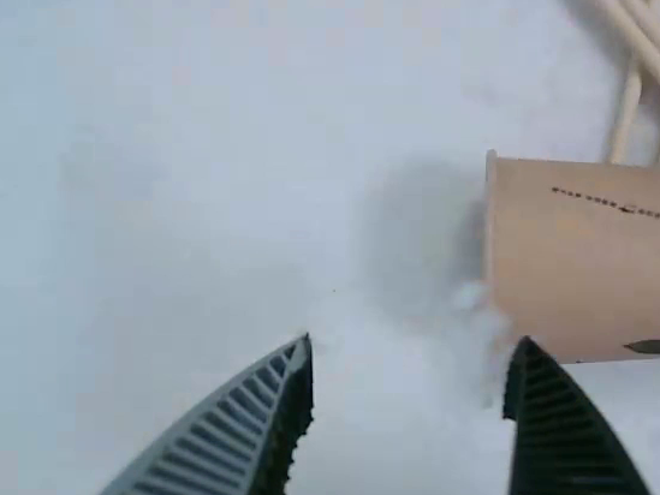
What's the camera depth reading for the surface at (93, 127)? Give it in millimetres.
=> 268
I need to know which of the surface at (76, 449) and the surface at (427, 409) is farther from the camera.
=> surface at (76, 449)
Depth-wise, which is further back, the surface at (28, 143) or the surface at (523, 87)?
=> surface at (28, 143)
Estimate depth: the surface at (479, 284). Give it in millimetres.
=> 220
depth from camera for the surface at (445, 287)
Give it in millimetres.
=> 225
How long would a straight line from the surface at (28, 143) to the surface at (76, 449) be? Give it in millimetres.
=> 172
